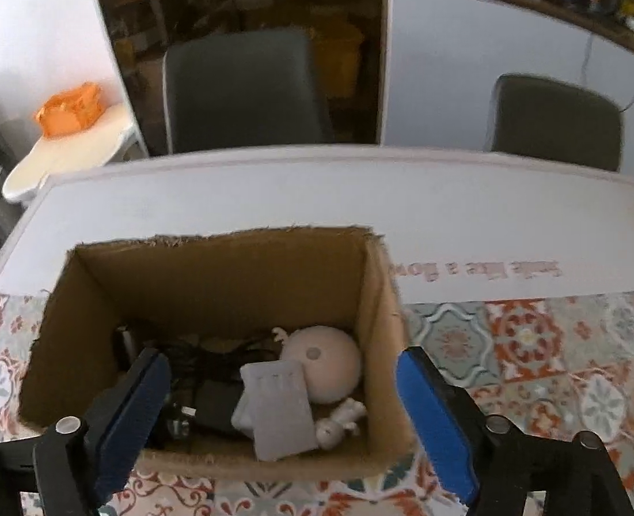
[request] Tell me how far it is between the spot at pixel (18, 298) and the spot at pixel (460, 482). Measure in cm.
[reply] It's about 55.3 centimetres.
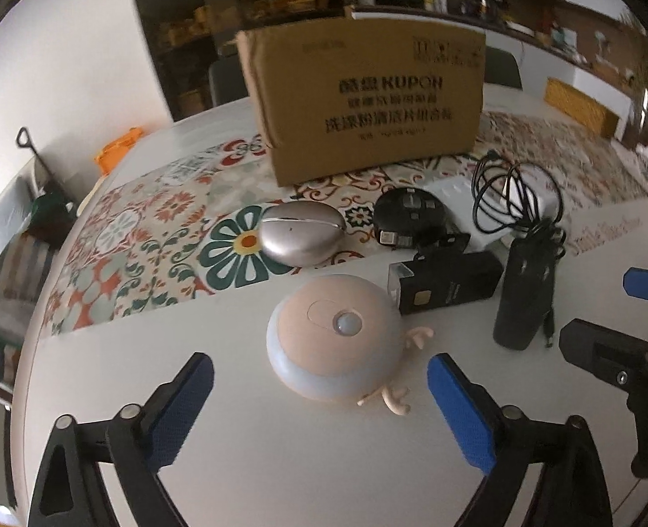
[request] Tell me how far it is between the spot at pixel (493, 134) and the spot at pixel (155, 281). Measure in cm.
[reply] It's about 46.4 centimetres.
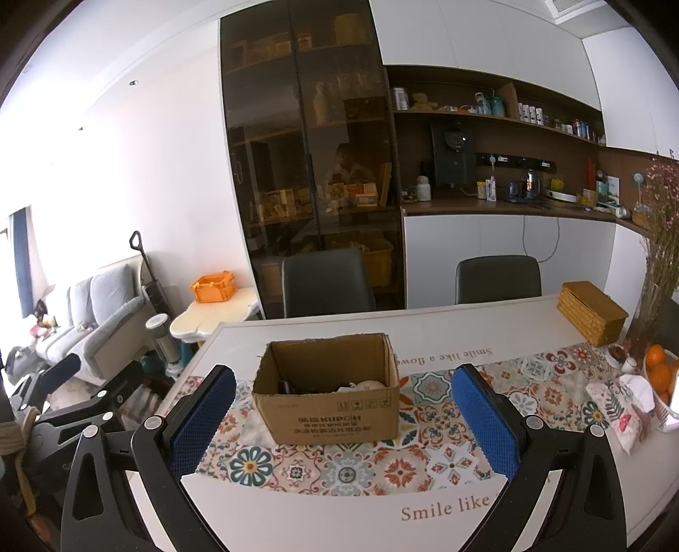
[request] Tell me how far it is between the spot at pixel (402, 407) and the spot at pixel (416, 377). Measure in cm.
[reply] It's about 9.4 centimetres.
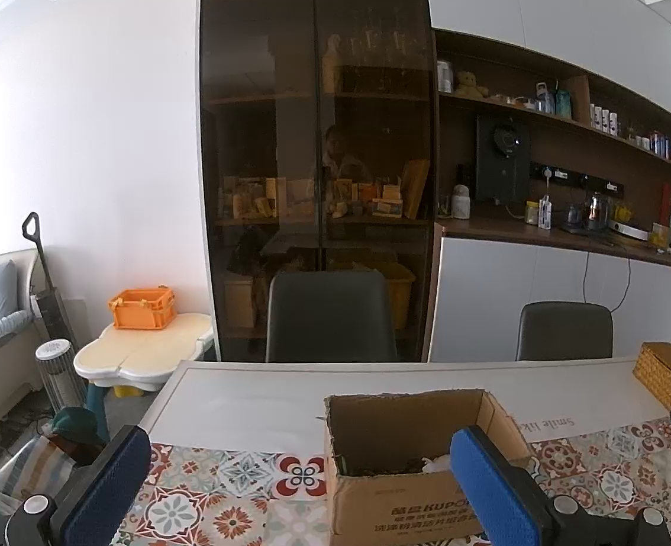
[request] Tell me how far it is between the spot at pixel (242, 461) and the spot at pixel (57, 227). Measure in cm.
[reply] It's about 186.3 centimetres.
